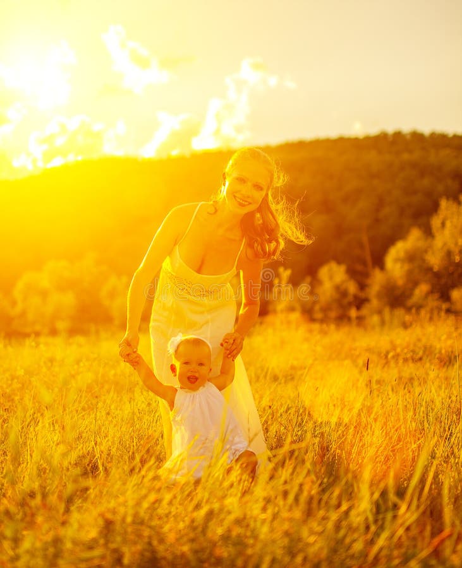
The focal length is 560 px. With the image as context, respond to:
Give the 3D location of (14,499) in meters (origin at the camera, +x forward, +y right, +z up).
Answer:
(2.49, -0.97, -0.96)

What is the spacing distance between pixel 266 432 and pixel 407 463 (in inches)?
39.9

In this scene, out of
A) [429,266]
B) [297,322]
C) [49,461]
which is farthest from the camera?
[429,266]

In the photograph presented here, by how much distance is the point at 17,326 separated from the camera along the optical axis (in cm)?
6656

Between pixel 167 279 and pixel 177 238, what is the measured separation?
278 mm

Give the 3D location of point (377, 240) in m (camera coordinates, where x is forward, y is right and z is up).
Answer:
(71.56, 18.81, 5.55)

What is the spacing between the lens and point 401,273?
52625mm

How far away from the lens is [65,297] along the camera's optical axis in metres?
68.6

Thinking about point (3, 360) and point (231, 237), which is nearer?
point (231, 237)

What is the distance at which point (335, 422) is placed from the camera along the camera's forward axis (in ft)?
13.0

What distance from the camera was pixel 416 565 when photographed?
6.60 feet

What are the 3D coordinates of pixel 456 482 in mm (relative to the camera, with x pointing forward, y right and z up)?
(2936, 1188, -1046)

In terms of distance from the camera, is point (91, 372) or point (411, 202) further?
point (411, 202)

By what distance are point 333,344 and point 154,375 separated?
21.1 ft

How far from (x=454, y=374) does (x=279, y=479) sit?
10.0 ft

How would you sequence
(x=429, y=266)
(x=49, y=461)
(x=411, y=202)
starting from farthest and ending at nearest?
(x=411, y=202), (x=429, y=266), (x=49, y=461)

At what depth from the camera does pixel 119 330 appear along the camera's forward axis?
13.1 m

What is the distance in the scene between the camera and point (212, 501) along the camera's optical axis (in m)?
2.31

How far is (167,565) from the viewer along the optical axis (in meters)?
2.00

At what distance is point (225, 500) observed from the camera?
2.25 meters

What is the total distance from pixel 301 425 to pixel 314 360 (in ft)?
12.0

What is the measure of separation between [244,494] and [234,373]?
1.09 metres

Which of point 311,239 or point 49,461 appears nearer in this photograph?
point 49,461
